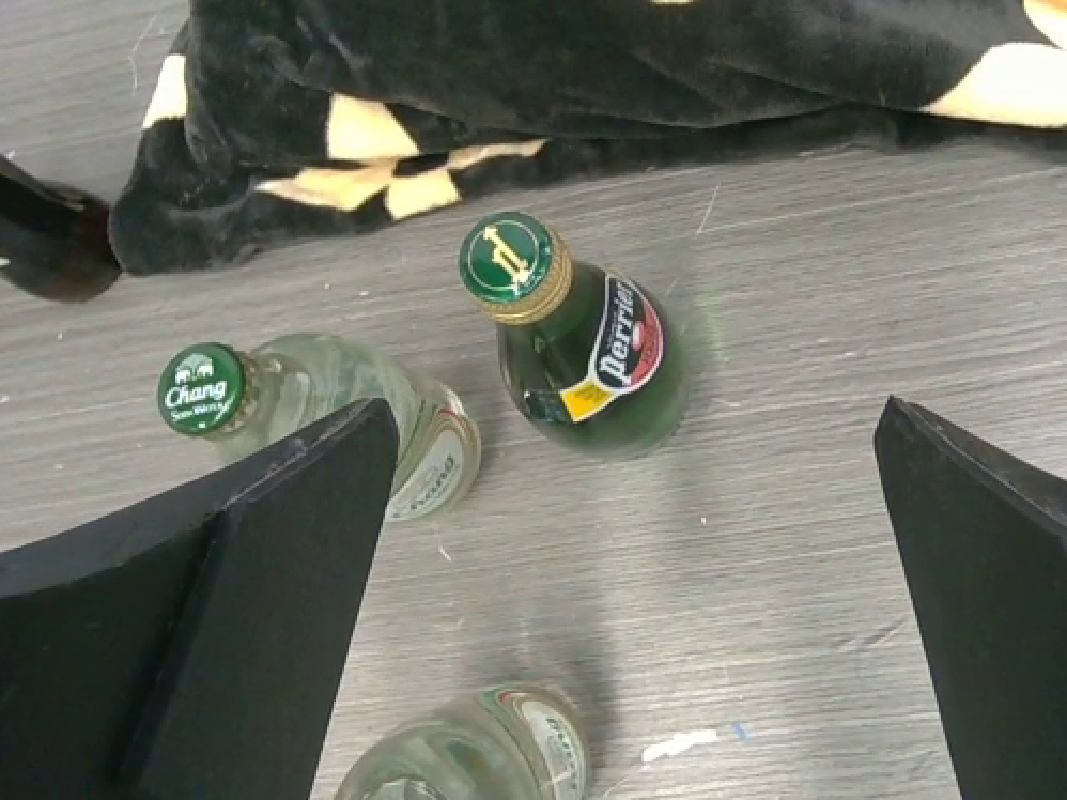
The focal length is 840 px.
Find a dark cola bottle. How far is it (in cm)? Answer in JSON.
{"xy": [41, 238], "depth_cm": 40.3}
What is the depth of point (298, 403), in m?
0.27
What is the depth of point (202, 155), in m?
0.44
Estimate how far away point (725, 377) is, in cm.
38.6
